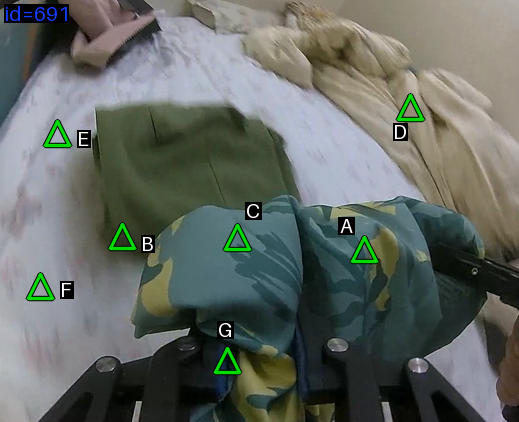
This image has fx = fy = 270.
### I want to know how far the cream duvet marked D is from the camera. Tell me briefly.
It's roughly 70.3 cm from the lens.

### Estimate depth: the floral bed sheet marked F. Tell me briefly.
Roughly 21.4 cm.

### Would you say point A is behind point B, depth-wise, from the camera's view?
no

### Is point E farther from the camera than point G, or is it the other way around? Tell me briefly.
My answer is point E.

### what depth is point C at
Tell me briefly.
Its depth is about 8.9 cm.

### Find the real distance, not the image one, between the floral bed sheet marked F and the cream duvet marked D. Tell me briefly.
I'd say 95.9 cm.

